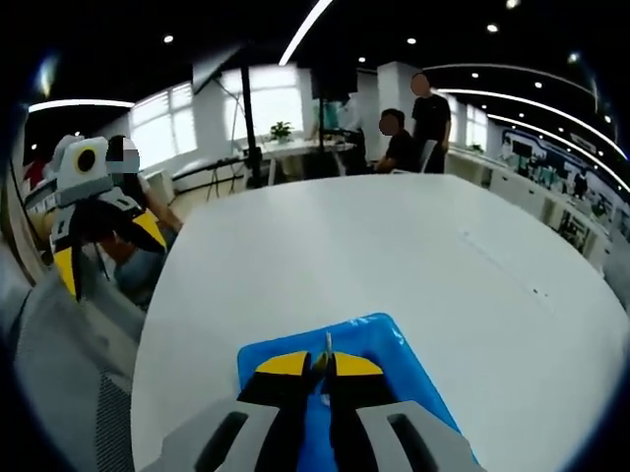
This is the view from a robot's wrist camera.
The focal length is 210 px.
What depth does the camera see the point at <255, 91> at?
The range from the camera to the point at <255, 91> is 2.938 m.
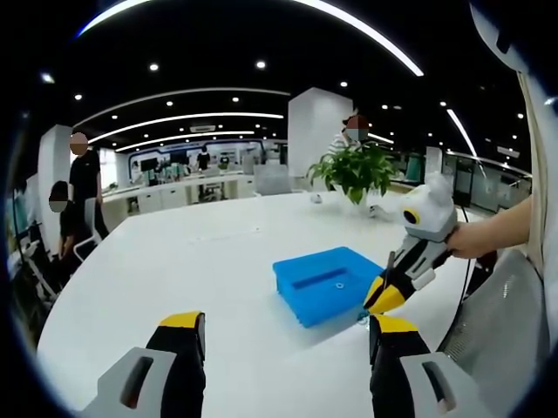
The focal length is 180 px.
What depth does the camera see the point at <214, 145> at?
The range from the camera to the point at <214, 145> is 4.401 m.
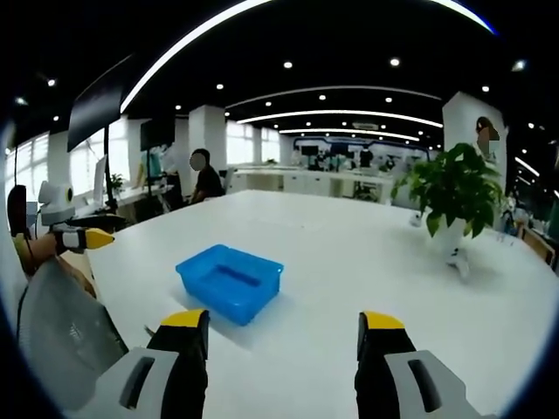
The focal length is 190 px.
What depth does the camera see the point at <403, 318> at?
The range from the camera to the point at <403, 318> is 0.234 m.
